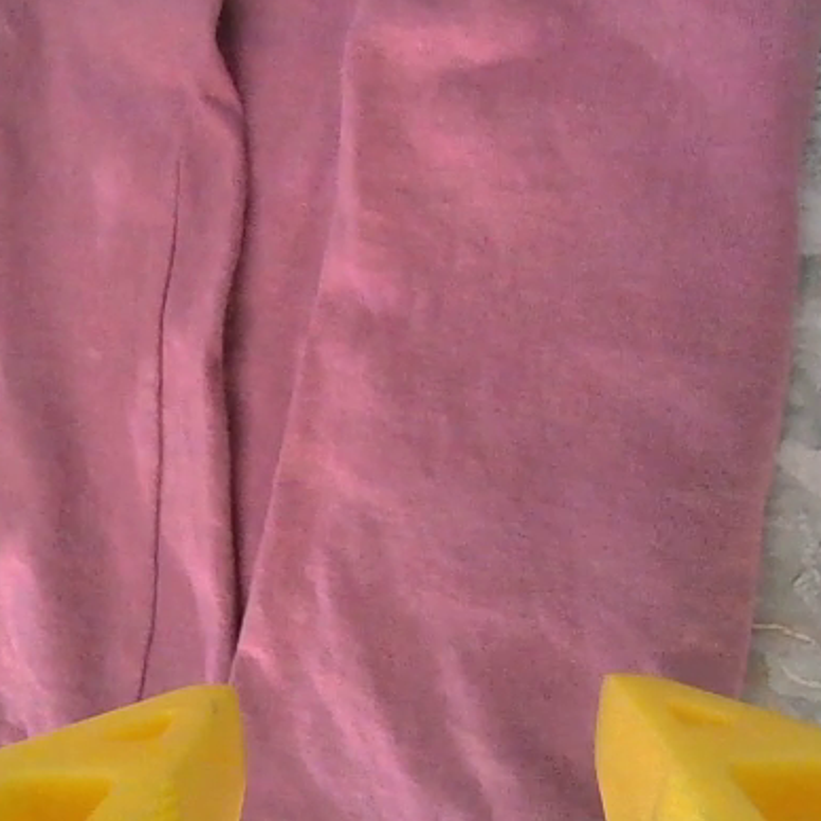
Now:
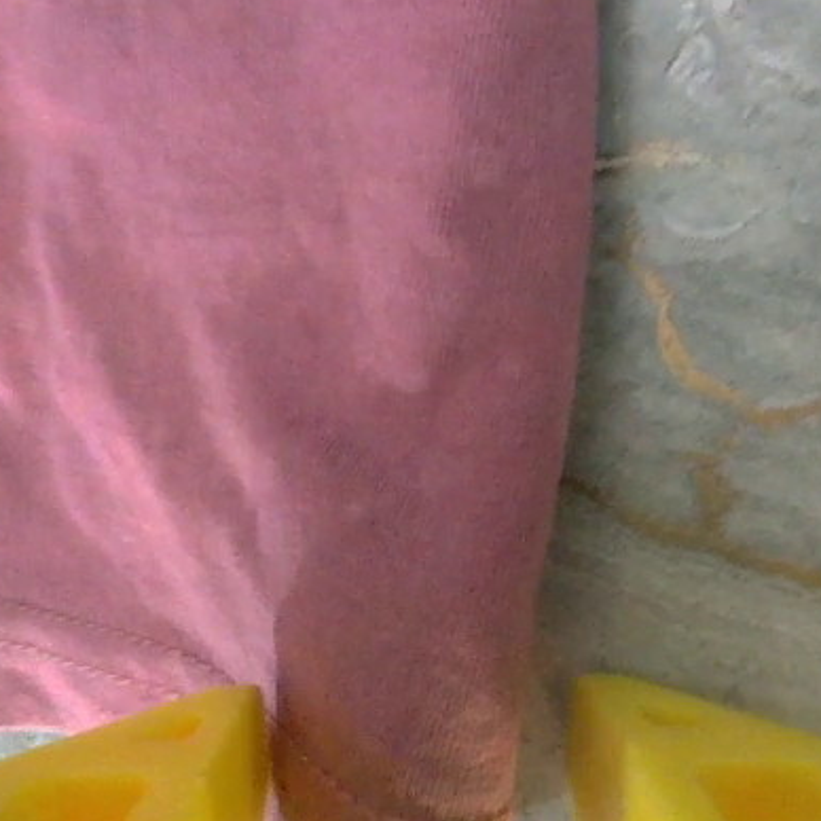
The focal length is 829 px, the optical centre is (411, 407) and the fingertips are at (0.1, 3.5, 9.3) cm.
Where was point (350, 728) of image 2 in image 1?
out of view
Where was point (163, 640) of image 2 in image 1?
out of view
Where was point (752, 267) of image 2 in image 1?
out of view
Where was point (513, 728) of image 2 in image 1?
out of view
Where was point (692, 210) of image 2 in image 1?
[801, 668]
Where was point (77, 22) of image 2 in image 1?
[392, 440]
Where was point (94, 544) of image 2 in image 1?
[324, 792]
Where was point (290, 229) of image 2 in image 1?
[535, 617]
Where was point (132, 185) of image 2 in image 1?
[409, 549]
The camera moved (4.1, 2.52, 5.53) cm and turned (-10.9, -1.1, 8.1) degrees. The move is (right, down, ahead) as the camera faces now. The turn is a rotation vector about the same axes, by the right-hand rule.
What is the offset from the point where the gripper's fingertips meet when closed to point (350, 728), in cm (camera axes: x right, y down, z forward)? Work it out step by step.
Match in image 1: out of view, so can't triangulate
Depth by eye ~ 8.6 cm
Right of the camera = (x - centre x) * depth / focal length = (350 - 411) * 8.6 / 829 = -0.6 cm
Down from the camera = (y - centre y) * depth / focal length = (728 - 407) * 8.6 / 829 = 3.3 cm
From the fingertips = (right, down, depth) - fingertips = (-0.6, 3.3, 8.6) - (0.1, 3.5, 9.3) = (-0.7, -0.2, -0.7) cm
Would closing now pinch that exact spot? yes
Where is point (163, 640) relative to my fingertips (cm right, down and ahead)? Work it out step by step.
Match in image 1: out of view, so can't triangulate
Depth by eye ~ 11.3 cm
Right of the camera = (x - centre x) * depth / focal length = (163 - 411) * 11.3 / 829 = -3.4 cm
Down from the camera = (y - centre y) * depth / focal length = (640 - 407) * 11.3 / 829 = 3.2 cm
From the fingertips = (right, down, depth) - fingertips = (-3.4, 3.2, 11.3) - (0.1, 3.5, 9.3) = (-3.5, -0.3, 2.0) cm
Would closing now pinch that exact spot? no
